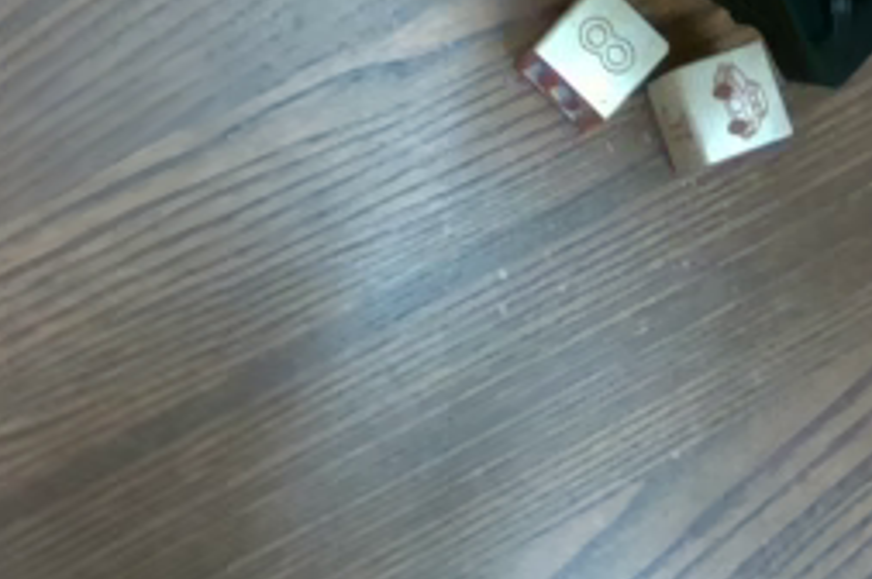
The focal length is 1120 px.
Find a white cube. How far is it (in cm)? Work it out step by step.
Pixel: (718, 98)
Opposite edges: (703, 59), (737, 153)
Size in the image = sqrt((737 - 703)**2 + (153 - 59)**2) = 100 px
Real size ~ 3.0 cm
Depth = focal length * real size / size in the image = 1120 * 3.0 / 100 = 33.6 cm
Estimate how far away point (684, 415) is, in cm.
36.0
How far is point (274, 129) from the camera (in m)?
0.35
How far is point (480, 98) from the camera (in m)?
0.36
